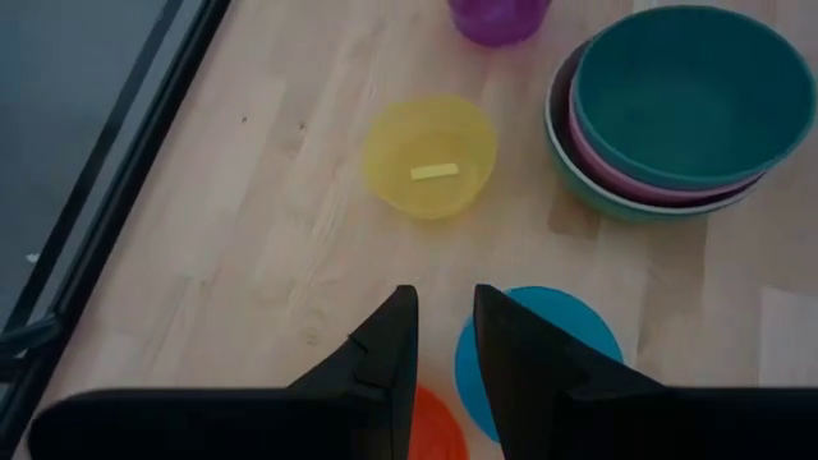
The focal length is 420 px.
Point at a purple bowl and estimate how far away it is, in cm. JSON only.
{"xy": [495, 23], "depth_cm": 41.7}
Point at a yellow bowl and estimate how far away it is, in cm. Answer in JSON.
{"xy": [430, 145], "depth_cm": 41.3}
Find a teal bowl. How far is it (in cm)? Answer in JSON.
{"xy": [694, 97], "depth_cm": 32.2}
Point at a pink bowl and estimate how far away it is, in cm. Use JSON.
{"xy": [637, 191], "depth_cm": 29.1}
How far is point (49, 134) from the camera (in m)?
1.483
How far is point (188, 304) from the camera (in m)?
0.405
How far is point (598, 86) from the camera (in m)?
0.321
